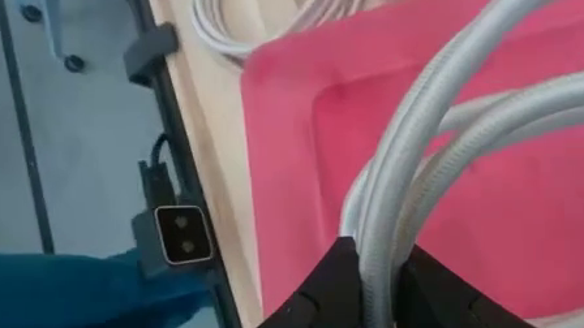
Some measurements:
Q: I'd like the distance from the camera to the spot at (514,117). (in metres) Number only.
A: 0.084
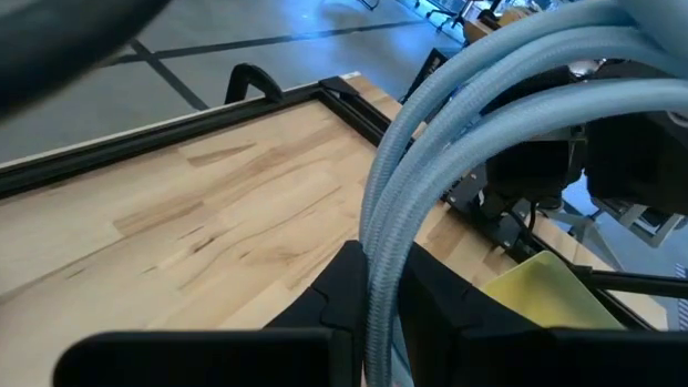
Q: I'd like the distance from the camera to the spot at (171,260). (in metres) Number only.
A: 0.372
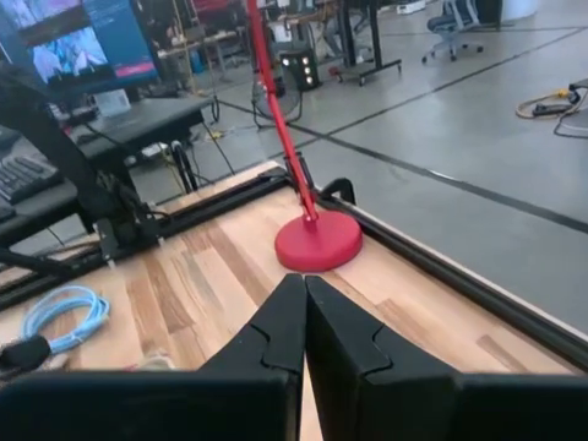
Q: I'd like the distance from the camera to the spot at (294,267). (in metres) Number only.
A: 0.631
